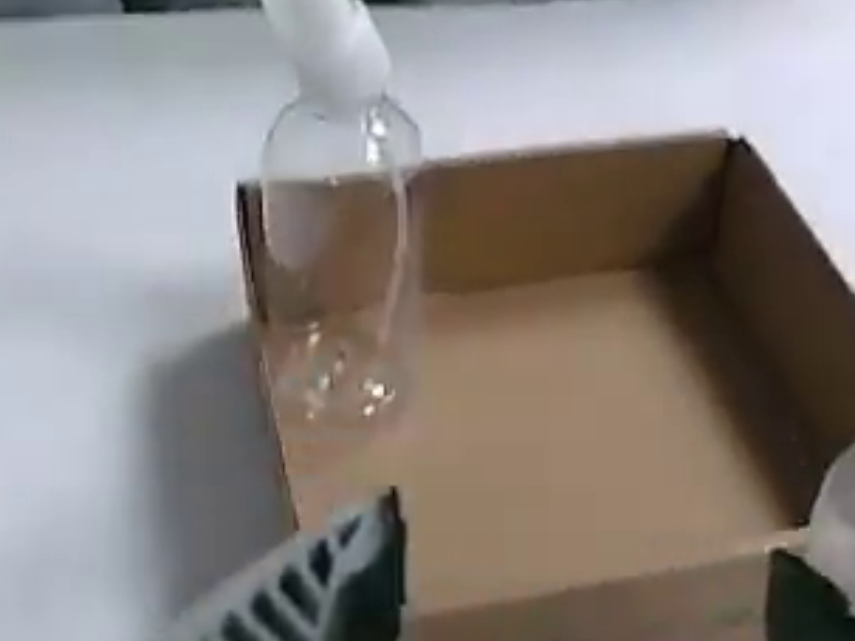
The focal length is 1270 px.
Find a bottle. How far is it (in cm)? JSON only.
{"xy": [345, 153], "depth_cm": 31.2}
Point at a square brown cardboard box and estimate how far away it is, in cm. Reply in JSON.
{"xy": [653, 365], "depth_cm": 40.5}
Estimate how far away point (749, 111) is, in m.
0.54
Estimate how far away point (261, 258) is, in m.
0.37
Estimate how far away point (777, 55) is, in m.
0.58
